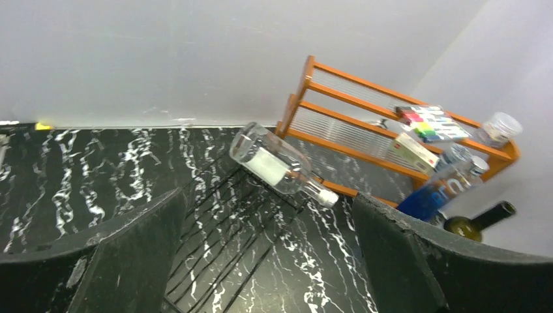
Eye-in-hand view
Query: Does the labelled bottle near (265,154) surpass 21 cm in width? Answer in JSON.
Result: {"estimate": false}
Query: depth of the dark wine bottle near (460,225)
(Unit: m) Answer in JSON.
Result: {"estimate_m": 0.557}
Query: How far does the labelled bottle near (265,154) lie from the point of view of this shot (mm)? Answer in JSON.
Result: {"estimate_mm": 580}
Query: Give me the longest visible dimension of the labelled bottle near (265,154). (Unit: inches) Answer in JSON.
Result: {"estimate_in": 9.2}
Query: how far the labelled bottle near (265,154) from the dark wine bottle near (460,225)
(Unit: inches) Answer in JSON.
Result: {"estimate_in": 16.3}
